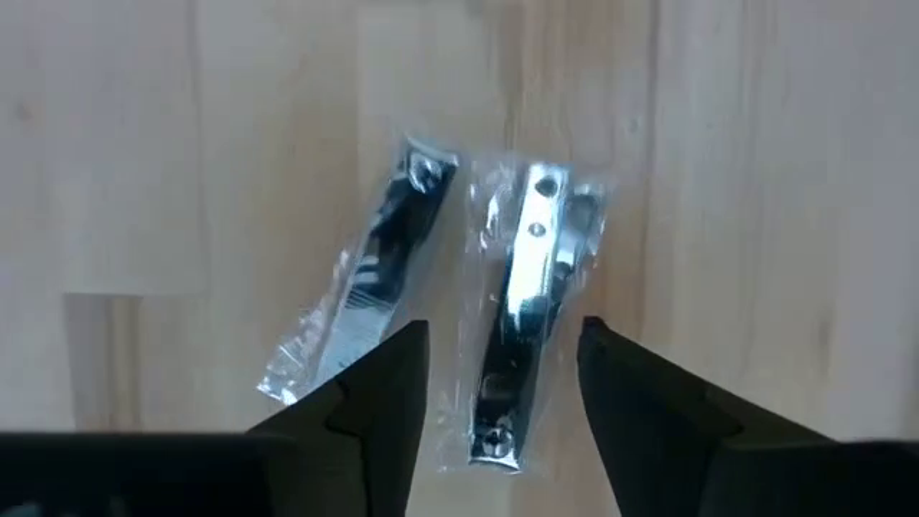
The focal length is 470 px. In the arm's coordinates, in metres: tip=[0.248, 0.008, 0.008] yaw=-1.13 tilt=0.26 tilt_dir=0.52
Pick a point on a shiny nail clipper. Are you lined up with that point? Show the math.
Shiny nail clipper: pixel (524, 316)
Going straight down, the gripper lands at: (499, 322)
Gap right in the image ≈ 0.007 m
Gap up in the image ≈ 0.002 m
Image right, in the arm's axes = (cos(yaw), sin(yaw)) = (cos(-1.13), sin(-1.13)) = (0.427, -0.904)
Image up, in the arm's axes = (-sin(yaw), cos(yaw)) = (0.904, 0.427)
Move = gap right × image right + gap up × image up = 0.007 × (0.427, -0.904) + 0.002 × (0.904, 0.427) = (0.005, -0.005) m
Goal = tip + move = (0.248, 0.008) + (0.005, -0.005) = (0.253, 0.003) m
Distance to move = √(0.005² + (-0.005)²) = 0.007 m
Lined up (within 0.02 m)? 0.007 < 0.02, so yes
